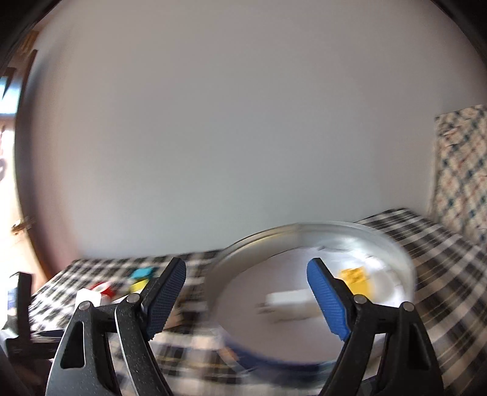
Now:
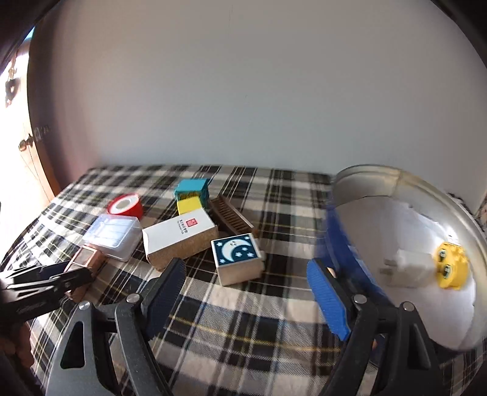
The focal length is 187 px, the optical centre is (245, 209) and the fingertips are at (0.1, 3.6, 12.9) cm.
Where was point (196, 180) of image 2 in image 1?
[147, 269]
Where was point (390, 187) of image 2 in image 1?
[293, 240]
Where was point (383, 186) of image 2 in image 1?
[285, 242]
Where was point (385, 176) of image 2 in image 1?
[282, 234]
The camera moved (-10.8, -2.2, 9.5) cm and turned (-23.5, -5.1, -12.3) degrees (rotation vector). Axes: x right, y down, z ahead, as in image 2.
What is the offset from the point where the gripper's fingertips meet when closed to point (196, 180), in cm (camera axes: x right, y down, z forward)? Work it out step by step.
Same point in image 1: (147, 269)
Lens distortion: too large to triangulate
Depth ≈ 25.0 cm
Right of the camera ≈ -6.8 cm
Down from the camera ≈ -3.9 cm
From the fingertips = (right, down, depth) − fingertips = (-6.8, -3.9, 25.0) − (0.1, 3.6, 12.9) = (-6.9, -7.5, 12.1) cm
Would closing now pinch that exact spot? no
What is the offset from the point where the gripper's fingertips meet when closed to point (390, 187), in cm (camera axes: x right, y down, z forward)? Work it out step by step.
Same point in image 1: (293, 240)
Lens distortion: too large to triangulate
Depth ≈ 22.3 cm
Right of the camera ≈ 22.2 cm
Down from the camera ≈ -3.4 cm
From the fingertips = (right, down, depth) − fingertips = (22.2, -3.4, 22.3) − (0.1, 3.6, 12.9) = (22.1, -7.0, 9.4) cm
Would closing now pinch that exact spot? no
